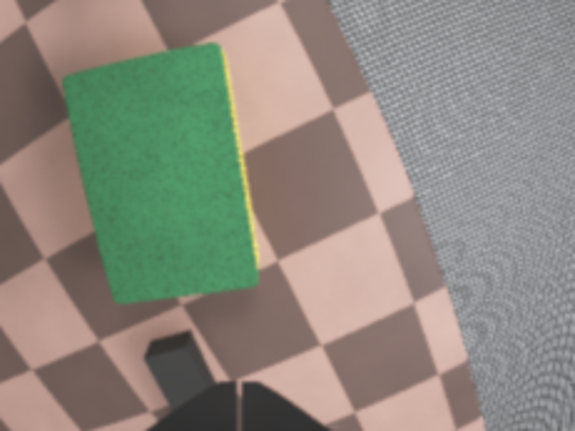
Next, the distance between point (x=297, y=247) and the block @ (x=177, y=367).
~3.5 inches
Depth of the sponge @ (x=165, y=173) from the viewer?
The camera is 7.1 inches from the sponge @ (x=165, y=173).
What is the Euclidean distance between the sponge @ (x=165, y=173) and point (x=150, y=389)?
Roughly 5.6 inches.
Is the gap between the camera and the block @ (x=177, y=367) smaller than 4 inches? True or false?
False
